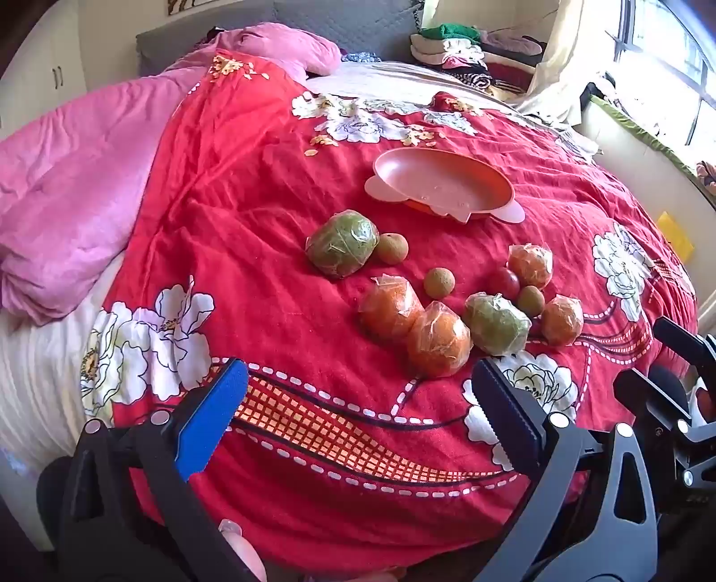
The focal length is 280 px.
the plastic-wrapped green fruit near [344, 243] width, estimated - 2.1 inches
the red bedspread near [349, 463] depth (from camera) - 5.0 inches
